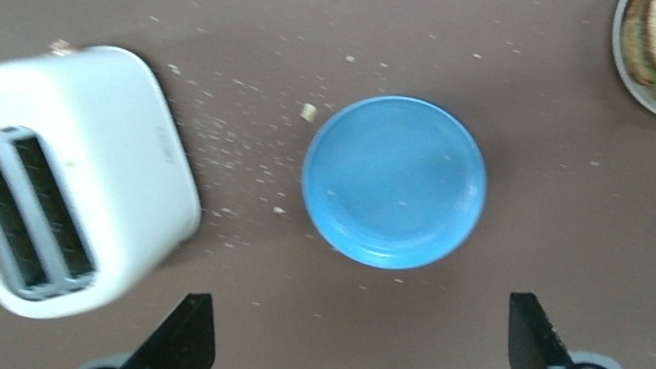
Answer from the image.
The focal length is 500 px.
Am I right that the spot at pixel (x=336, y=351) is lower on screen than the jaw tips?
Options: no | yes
yes
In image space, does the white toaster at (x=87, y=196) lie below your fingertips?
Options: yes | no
no
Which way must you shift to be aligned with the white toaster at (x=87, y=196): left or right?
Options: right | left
left
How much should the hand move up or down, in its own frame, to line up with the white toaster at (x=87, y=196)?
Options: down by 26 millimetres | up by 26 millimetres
down by 26 millimetres
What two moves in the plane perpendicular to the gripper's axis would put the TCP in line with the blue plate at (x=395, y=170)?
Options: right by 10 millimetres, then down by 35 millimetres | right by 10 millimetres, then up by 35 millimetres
right by 10 millimetres, then down by 35 millimetres
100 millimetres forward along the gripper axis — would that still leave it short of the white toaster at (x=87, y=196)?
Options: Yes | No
Yes
